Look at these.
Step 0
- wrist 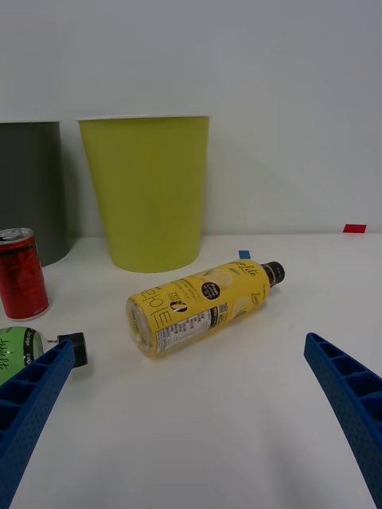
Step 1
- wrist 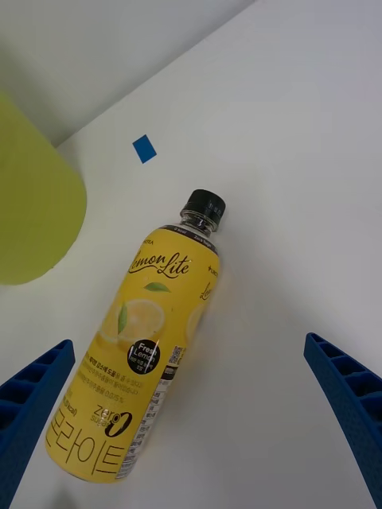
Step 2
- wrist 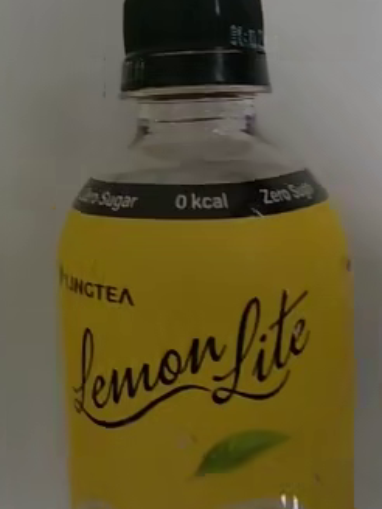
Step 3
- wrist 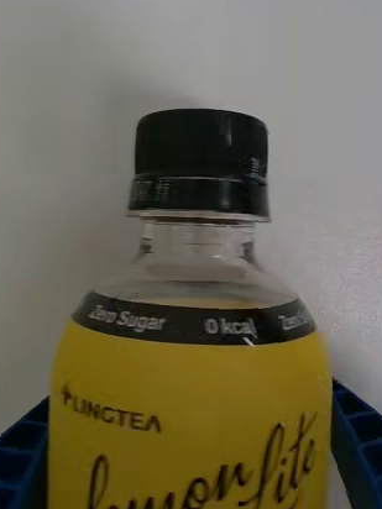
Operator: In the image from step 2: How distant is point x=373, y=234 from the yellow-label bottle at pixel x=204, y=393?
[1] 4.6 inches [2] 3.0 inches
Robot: [2] 3.0 inches
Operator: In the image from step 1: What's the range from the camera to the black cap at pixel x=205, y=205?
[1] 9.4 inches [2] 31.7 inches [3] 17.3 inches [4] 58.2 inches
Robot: [1] 9.4 inches
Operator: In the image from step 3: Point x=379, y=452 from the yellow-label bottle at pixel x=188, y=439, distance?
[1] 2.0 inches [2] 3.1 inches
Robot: [1] 2.0 inches
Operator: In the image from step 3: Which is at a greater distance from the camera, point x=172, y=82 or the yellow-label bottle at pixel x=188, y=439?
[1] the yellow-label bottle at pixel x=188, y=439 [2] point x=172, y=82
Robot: [2] point x=172, y=82
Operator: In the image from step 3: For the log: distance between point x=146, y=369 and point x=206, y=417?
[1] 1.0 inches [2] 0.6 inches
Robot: [2] 0.6 inches
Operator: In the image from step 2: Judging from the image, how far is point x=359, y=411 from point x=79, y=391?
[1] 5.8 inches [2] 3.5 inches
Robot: [2] 3.5 inches
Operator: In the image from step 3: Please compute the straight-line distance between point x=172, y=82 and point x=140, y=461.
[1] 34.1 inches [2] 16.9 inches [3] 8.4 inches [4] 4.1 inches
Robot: [4] 4.1 inches
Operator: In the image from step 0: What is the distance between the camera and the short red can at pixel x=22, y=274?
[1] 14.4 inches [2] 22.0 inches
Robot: [1] 14.4 inches
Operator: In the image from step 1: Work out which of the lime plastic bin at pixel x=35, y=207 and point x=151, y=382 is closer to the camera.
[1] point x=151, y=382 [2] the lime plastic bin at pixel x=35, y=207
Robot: [1] point x=151, y=382
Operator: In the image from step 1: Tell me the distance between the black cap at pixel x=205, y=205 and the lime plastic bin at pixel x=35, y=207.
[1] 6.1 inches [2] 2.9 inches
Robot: [1] 6.1 inches
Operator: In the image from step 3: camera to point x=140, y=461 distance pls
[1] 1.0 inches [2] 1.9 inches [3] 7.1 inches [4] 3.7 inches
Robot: [4] 3.7 inches
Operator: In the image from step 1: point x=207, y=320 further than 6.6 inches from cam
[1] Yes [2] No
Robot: [1] Yes
